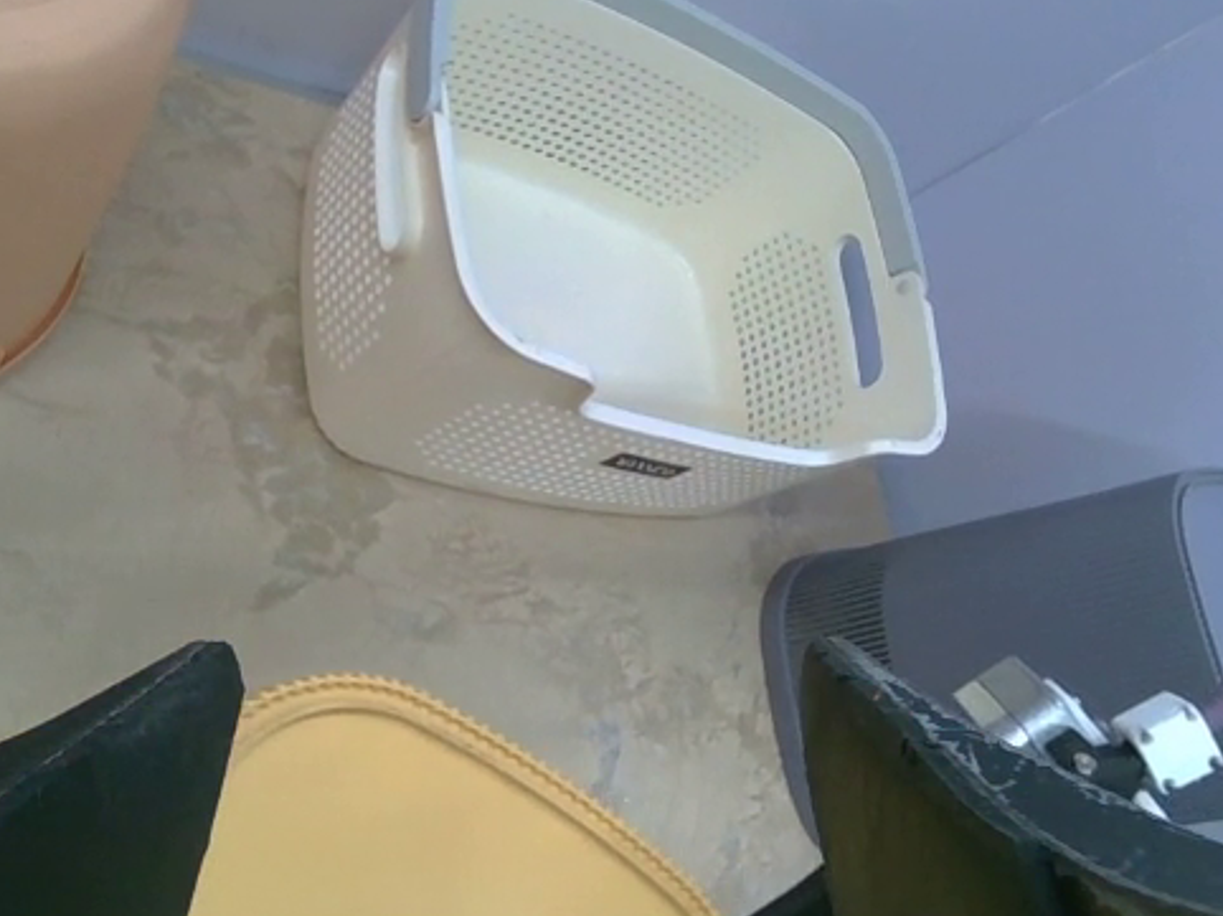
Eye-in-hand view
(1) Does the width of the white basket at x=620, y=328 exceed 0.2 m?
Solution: Yes
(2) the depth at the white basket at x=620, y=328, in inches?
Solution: 32.0 in
